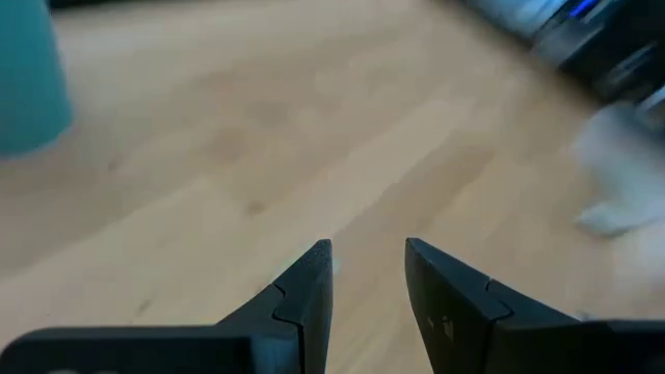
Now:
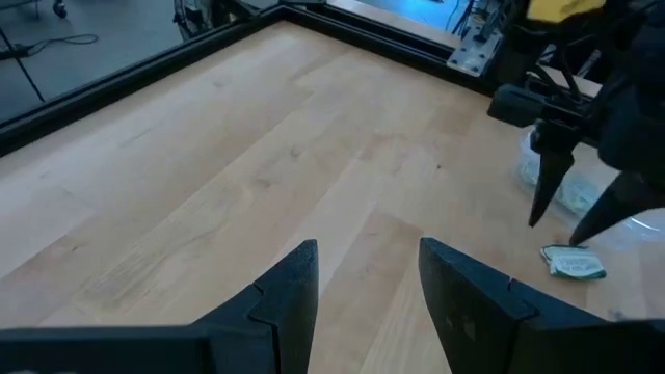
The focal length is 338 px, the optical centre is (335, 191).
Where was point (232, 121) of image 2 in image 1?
[355, 25]
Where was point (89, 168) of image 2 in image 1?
[246, 21]
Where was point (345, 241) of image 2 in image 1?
[434, 139]
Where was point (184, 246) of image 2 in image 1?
[316, 98]
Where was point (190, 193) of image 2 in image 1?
[322, 65]
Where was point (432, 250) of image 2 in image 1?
on the gripper
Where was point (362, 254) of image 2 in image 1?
[445, 151]
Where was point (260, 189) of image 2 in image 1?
[374, 81]
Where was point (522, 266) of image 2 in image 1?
[563, 205]
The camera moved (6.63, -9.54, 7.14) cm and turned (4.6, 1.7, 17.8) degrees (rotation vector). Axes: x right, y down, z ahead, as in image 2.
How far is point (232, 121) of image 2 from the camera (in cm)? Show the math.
In image 1: (355, 25)
Lens distortion: small
Corrected for the turn = (355, 25) rotated by (-4.6, -1.7, -17.8) degrees = (299, 60)
Parallax in x = 299 - 232 = 67 px
Pixels from centre = 299 - 335 = -36 px
Depth = (focal length * move right - pixels from centre * move ahead) / parallax = (338 * 6.63 - (-36) * 7.14) / 67 = (2240.94 - (-257.04)) / 67 = 2497.98 / 67 = 37.3 cm
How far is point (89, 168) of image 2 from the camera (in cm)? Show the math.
In image 1: (246, 21)
Lens distortion: small
Corrected for the turn = (246, 21) rotated by (-4.6, -1.7, -17.8) degrees = (196, 87)
Parallax in x = 196 - 89 = 107 px
Pixels from centre = 196 - 335 = -139 px
Depth = (focal length * move right - pixels from centre * move ahead) / parallax = (338 * 6.63 - (-139) * 7.14) / 107 = (2240.94 - (-992.46)) / 107 = 3233.4 / 107 = 30.2 cm
